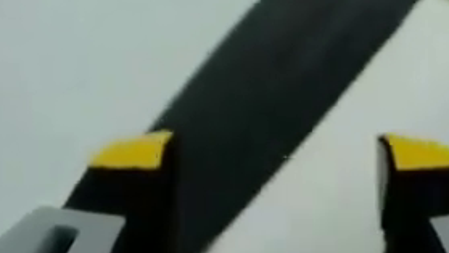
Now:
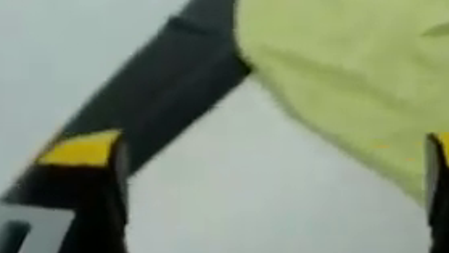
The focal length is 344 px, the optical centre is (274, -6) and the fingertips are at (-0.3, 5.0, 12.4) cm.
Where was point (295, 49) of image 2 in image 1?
out of view
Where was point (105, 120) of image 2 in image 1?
[272, 38]
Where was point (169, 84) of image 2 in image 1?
[341, 0]
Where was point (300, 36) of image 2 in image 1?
out of view
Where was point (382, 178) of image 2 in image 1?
out of view
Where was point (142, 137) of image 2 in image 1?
[337, 49]
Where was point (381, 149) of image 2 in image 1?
out of view
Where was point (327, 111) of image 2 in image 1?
out of view
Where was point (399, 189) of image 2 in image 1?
out of view
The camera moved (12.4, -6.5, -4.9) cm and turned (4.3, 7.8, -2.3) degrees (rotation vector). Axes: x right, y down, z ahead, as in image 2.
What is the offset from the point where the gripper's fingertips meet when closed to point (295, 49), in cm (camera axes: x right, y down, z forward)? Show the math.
Same point in image 1: out of view, so can't triangulate
Estimated depth ≈ 37.1 cm
Right of the camera = (x − centre x) × depth ÷ focal length = (295 − 274) × 37.1 ÷ 344 = 2.3 cm
Down from the camera = (y − centre y) × depth ÷ focal length = (49 − (-6)) × 37.1 ÷ 344 = 5.9 cm
From the fingertips = (right, down, depth) − fingertips = (2.3, 5.9, 37.1) − (-0.3, 5.0, 12.4) = (2.6, 0.9, 24.7) cm
Is that point where the fingertips would close? no
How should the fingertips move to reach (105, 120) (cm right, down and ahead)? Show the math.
Same point in image 1: (272, 38)
Lens distortion: too large to triangulate
Estimated depth ≈ 30.5 cm
Right of the camera ≈ -17.4 cm
Down from the camera ≈ 12.9 cm
From the fingertips = (right, down, depth) − fingertips = (-17.4, 12.9, 30.5) − (-0.3, 5.0, 12.4) = (-17.1, 7.9, 18.1) cm
Is that point where the fingertips would close? no
